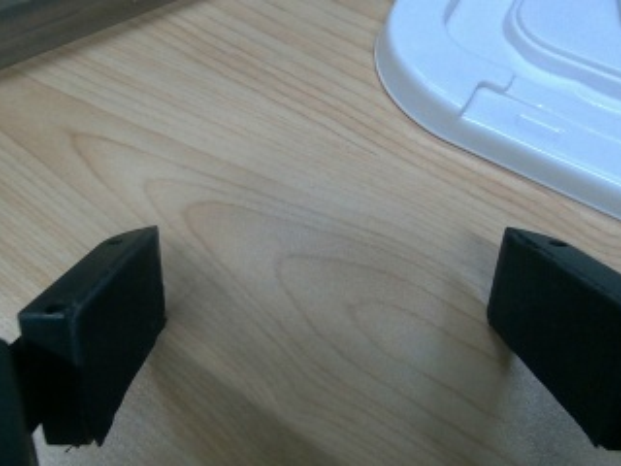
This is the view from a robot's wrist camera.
A string stretched from point 47,51 to the lid at 554,88 would measure seventeen centimetres.
The 3D distance between point 214,117 and point 567,191 comes to ten centimetres.
The lid at 554,88 lies at roughly thirteen centimetres from the camera.
